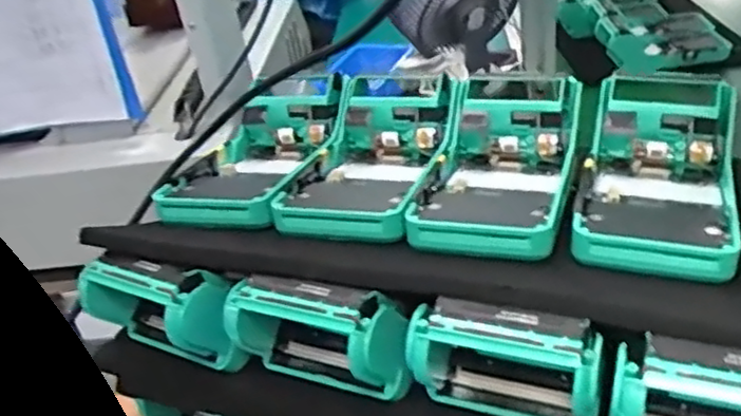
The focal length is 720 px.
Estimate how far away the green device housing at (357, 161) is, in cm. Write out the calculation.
Edges: (275, 228), (459, 84)
Physical size ≈ 14.2 cm
Size in the image = √((459 - 275)² + (228 - 84)²) = 234 px
Distance = focal length · physical size / size in the image = 720 · 14.2 / 234 = 43.7 cm
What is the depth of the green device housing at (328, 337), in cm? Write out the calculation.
Edges: (224, 308), (405, 355)
Physical size ≈ 8.7 cm
Size in the image = √((405 - 224)² + (355 - 308)²) = 187 px
Distance = focal length · physical size / size in the image = 720 · 8.7 / 187 = 33.5 cm
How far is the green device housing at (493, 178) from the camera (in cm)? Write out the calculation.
Edges: (493, 74), (493, 257)
Physical size ≈ 10.5 cm
Size in the image = 257 - 74 = 183 px
Distance = focal length · physical size / size in the image = 720 · 10.5 / 183 = 41.3 cm
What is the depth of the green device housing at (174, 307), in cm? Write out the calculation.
Edges: (78, 291), (248, 353)
Physical size ≈ 9.2 cm
Size in the image = √((248 - 78)² + (353 - 291)²) = 181 px
Distance = focal length · physical size / size in the image = 720 · 9.2 / 181 = 36.6 cm
